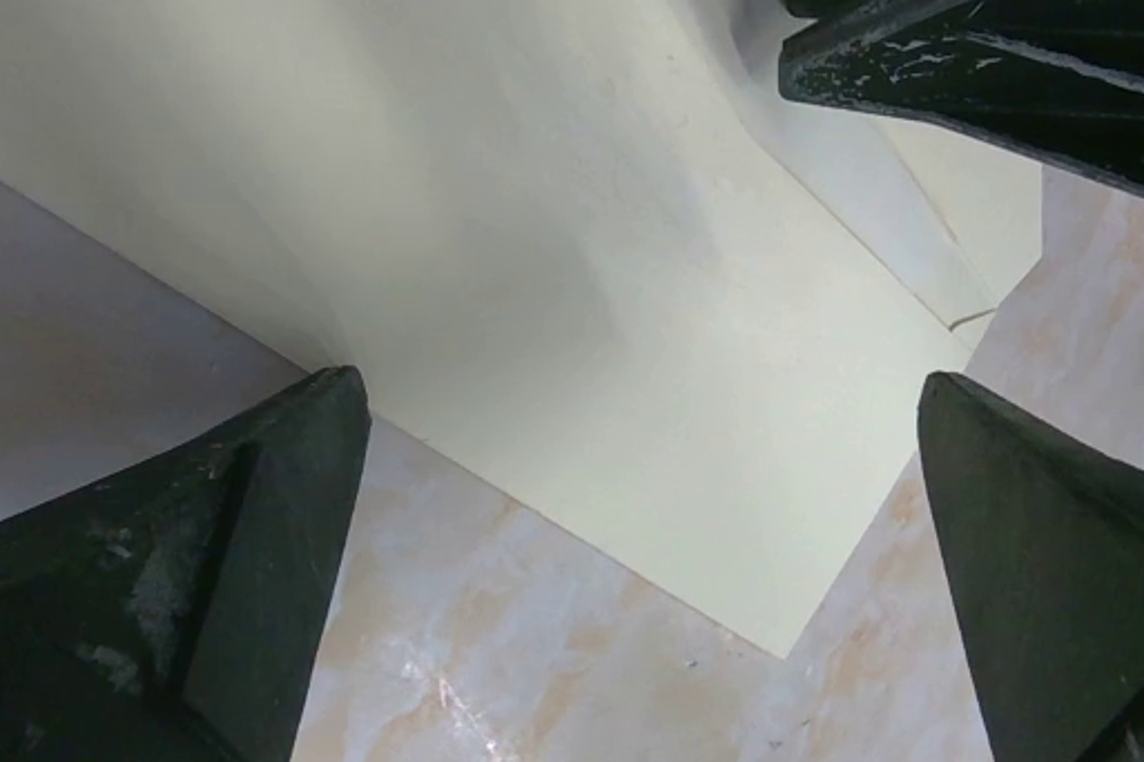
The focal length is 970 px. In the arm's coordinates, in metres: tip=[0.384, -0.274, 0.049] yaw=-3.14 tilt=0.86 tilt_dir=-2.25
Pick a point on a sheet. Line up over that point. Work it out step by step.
Sheet: pixel (295, 38)
Spot straight below the gripper: (534, 348)
Gap right in the picture ≈ -0.040 m
Gap up in the picture ≈ 0.054 m
Picture right, in the arm's axes = (cos(yaw), sin(yaw)) = (cos(-3.14), sin(-3.14)) = (-1.000, -0.002)
Picture up, in the arm's axes = (-sin(yaw), cos(yaw)) = (0.002, -1.000)
Move = gap right × picture right + gap up × picture up = -0.040 × (-1.000, -0.002) + 0.054 × (0.002, -1.000) = (0.040, -0.054) m
Target = tip + move = (0.384, -0.274) + (0.040, -0.054) = (0.424, -0.328) m
Distance to move = √(0.040² + (-0.054)²) = 0.067 m
Already lined up (within 0.02 m)? 0.067 ≥ 0.02, so no
